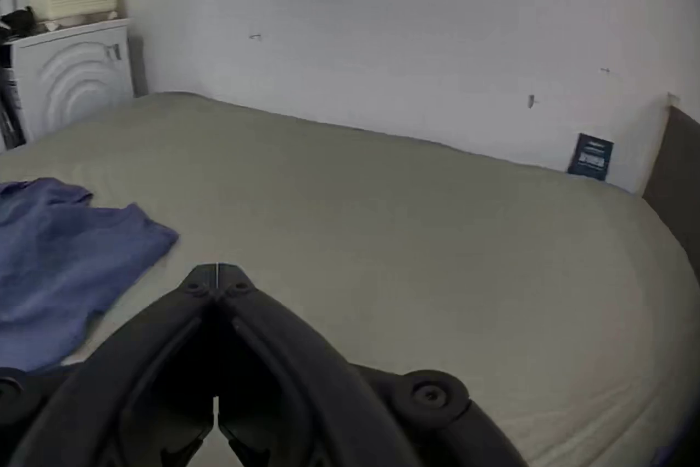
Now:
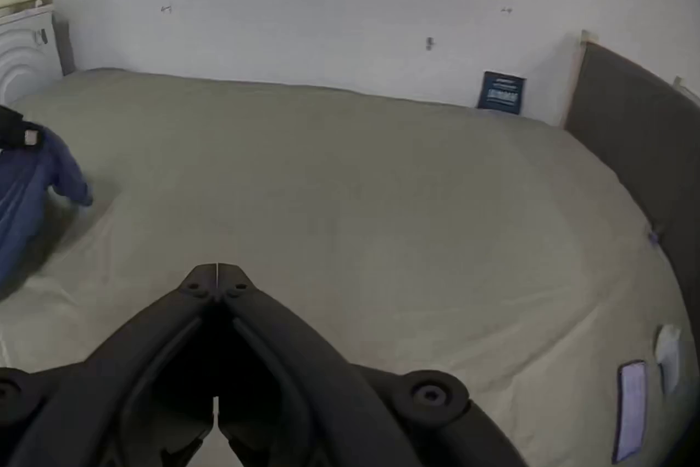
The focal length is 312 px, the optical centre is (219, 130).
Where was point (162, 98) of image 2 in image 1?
[250, 138]
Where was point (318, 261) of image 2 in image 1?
[444, 364]
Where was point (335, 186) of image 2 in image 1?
[455, 272]
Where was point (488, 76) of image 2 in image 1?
[582, 138]
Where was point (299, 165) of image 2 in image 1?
[416, 242]
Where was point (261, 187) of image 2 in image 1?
[381, 270]
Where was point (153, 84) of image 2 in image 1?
[237, 119]
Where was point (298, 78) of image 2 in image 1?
[394, 126]
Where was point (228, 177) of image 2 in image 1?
[343, 255]
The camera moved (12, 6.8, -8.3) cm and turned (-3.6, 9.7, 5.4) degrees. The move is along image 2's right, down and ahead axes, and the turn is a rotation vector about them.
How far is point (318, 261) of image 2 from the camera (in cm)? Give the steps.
Match in image 1: (444, 364)
Lens distortion: too large to triangulate
Depth by eye ≈ 39.1 cm
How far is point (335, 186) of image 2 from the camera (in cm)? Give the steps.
Match in image 1: (455, 272)
Lens distortion: too large to triangulate
Depth by eye ≈ 53.2 cm
